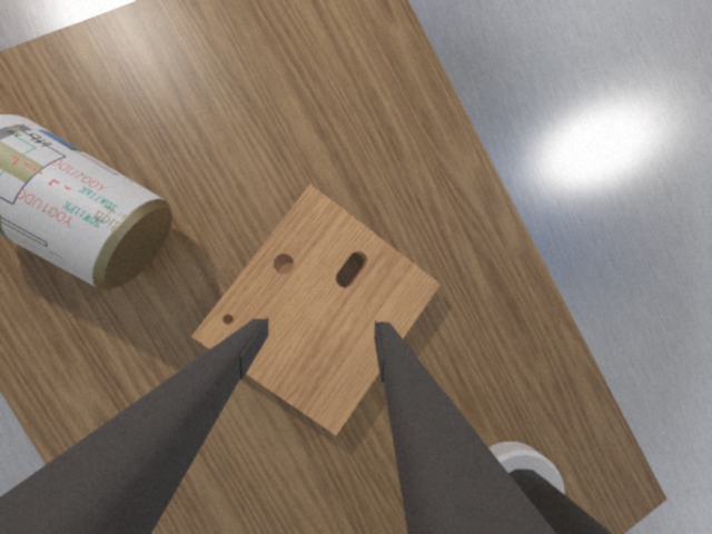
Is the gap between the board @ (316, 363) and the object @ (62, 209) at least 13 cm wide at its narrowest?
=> no
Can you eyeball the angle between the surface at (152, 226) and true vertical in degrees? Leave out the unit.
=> 0
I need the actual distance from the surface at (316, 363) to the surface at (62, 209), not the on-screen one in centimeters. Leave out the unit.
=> 20
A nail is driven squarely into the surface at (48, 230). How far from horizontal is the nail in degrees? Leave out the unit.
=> 67
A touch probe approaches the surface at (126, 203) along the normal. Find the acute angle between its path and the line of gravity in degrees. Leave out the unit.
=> 39
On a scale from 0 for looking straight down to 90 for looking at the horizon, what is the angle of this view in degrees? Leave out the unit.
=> 10
